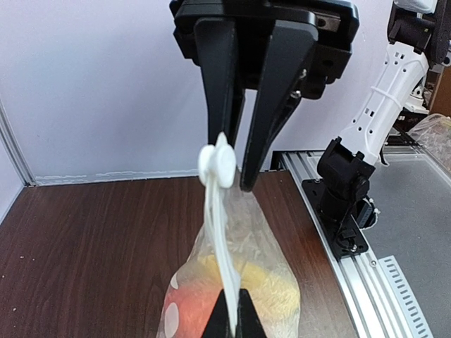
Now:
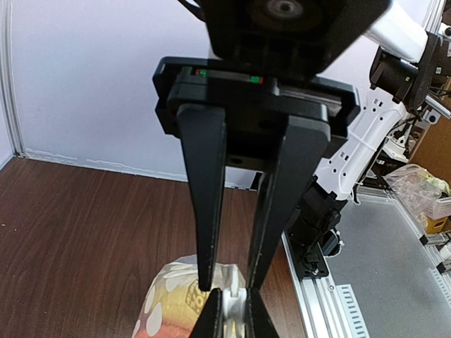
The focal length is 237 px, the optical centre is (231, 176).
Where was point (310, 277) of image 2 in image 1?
[348, 255]
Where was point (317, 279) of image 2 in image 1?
[357, 256]
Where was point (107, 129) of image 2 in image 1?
[108, 139]
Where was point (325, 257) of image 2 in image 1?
[361, 230]
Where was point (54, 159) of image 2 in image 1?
[64, 181]
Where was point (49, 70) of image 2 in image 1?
[37, 95]
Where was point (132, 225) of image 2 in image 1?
[148, 232]
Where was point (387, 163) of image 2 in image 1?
[408, 118]
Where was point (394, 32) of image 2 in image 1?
out of view
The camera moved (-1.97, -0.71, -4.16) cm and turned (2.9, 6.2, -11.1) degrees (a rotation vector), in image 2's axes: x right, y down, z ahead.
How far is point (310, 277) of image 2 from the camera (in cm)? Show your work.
Match in image 1: (348, 255)
Lens distortion: too large to triangulate
Depth by eye ≈ 40.8 cm
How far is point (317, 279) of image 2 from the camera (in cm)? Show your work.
Match in image 1: (357, 256)
Lens distortion: too large to triangulate
Depth by eye ≈ 40.9 cm
